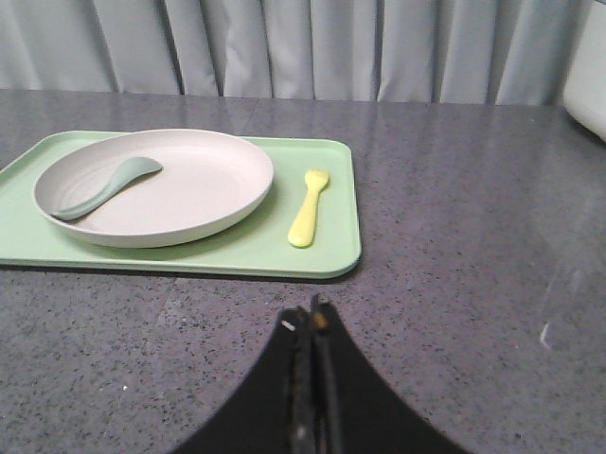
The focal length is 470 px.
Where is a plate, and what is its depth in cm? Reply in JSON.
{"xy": [213, 180], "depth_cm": 51.0}
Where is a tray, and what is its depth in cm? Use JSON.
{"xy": [253, 248], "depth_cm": 40.8}
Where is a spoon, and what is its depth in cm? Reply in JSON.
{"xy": [137, 165], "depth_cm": 50.3}
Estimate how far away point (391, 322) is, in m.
0.34
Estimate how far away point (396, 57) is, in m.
0.73
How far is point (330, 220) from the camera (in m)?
0.45
